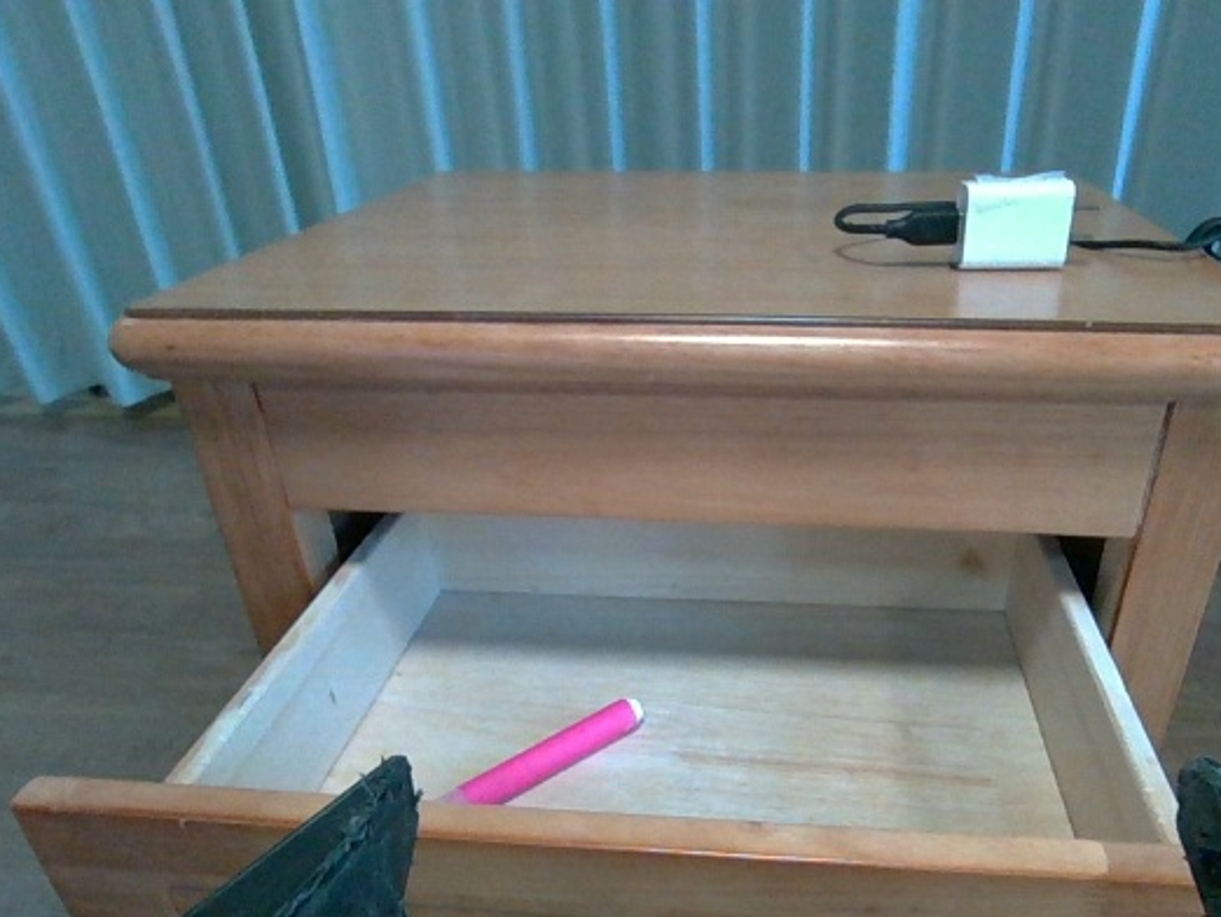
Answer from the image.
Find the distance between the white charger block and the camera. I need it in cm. 40.8 centimetres.
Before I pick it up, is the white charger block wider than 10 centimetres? No.
